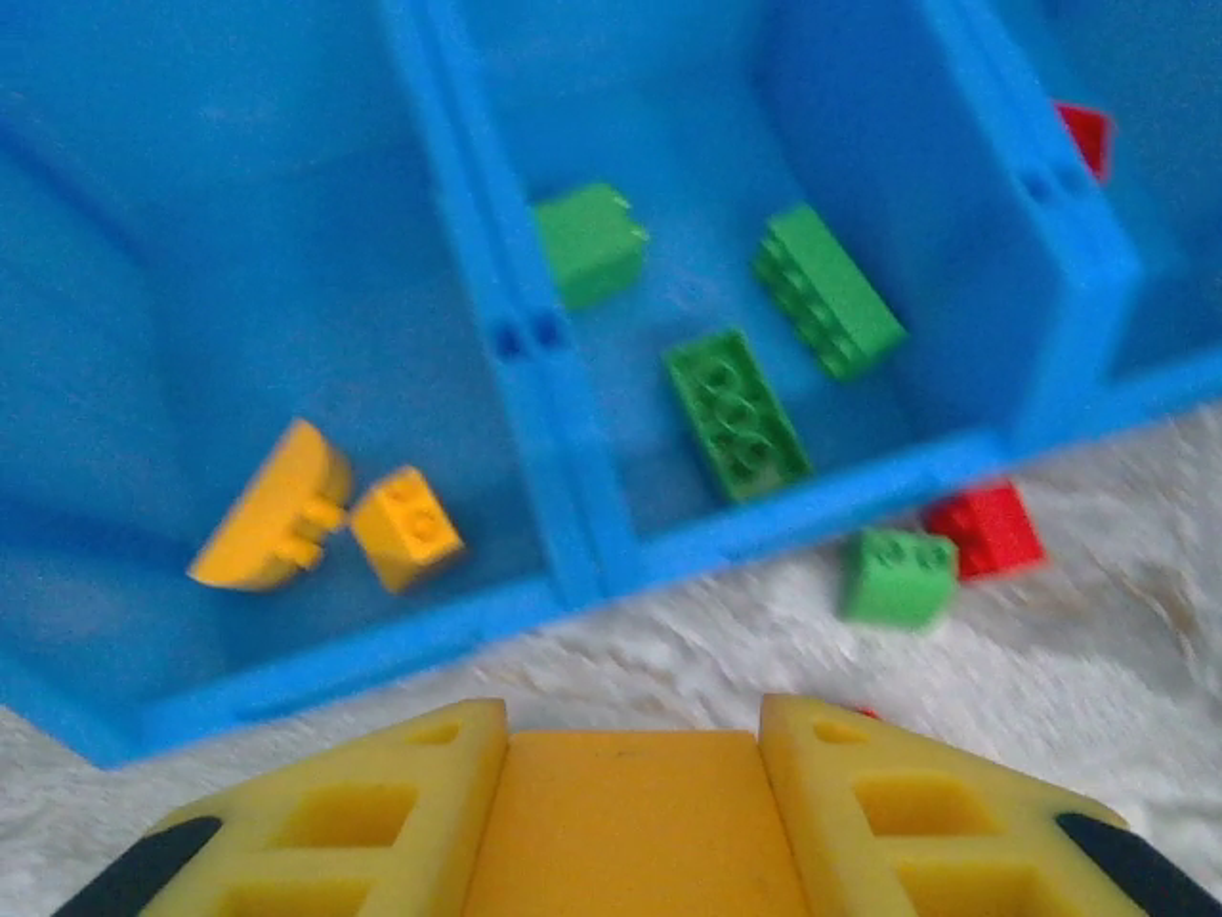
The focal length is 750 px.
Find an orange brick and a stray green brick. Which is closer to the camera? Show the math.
Orange brick: at (631, 833), depth ≈ 7.4 cm
Stray green brick: at (902, 574), depth ≈ 26.1 cm
Compare the depths: 7.4 < 26.1
Closer: orange brick
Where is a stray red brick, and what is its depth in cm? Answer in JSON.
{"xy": [988, 530], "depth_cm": 26.3}
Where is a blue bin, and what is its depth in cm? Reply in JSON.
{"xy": [573, 478], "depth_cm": 19.1}
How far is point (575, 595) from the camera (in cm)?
22.4
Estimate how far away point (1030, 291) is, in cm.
21.7
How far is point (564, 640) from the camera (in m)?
0.280
